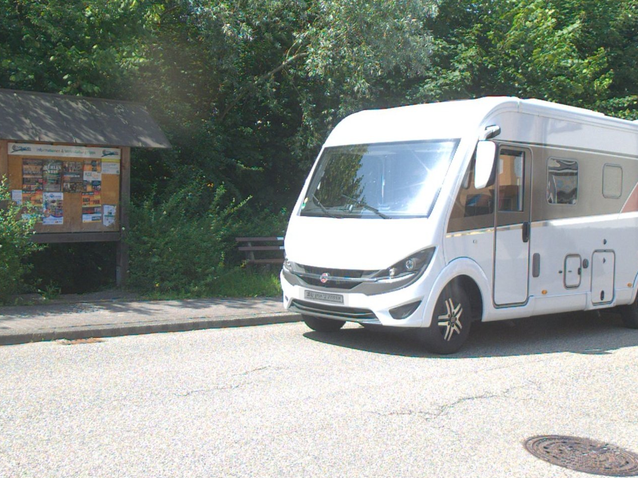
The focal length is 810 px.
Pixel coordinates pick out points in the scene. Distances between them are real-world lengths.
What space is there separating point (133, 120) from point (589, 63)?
41.1 feet

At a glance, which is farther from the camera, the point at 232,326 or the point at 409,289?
the point at 232,326

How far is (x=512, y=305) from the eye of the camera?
9.05 meters

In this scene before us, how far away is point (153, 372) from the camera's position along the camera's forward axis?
271 inches

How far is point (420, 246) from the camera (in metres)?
8.60

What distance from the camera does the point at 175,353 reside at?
25.8 ft

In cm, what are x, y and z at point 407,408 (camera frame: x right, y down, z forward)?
(66, 122, 607)

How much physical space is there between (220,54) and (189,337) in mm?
8842

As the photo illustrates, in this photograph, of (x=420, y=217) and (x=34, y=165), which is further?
(x=34, y=165)

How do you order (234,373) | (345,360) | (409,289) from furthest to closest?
(409,289), (345,360), (234,373)

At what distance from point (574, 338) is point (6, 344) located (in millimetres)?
6600

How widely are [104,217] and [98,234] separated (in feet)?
0.87

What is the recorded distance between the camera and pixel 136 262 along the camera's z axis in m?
11.9

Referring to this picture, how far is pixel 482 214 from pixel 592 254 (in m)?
2.45

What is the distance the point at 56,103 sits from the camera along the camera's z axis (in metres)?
10.9

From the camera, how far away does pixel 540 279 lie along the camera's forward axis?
30.9ft

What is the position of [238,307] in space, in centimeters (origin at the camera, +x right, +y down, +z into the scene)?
(-107, 87, 1072)

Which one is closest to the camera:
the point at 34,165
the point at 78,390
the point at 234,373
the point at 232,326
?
the point at 78,390

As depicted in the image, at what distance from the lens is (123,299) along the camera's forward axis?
1095cm

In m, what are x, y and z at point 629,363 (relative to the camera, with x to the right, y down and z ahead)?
(3.26, 1.24, 8.54)

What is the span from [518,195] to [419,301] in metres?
1.75

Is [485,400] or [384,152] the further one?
[384,152]

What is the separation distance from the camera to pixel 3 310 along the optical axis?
9239 millimetres
